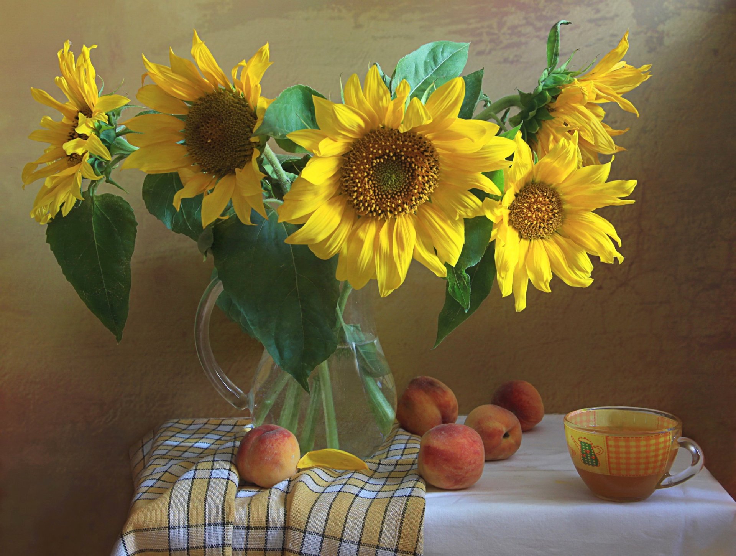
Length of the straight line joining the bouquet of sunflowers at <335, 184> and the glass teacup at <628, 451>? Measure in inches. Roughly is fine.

15

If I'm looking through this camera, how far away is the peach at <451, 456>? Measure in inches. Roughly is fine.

39

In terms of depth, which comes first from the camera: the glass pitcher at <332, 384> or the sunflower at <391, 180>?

sunflower

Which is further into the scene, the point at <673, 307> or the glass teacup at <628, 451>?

point at <673, 307>

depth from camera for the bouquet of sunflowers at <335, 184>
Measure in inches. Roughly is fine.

34

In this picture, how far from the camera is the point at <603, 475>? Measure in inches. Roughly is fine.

37

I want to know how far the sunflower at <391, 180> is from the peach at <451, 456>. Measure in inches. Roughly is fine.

12

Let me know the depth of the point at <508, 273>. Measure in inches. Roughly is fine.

36

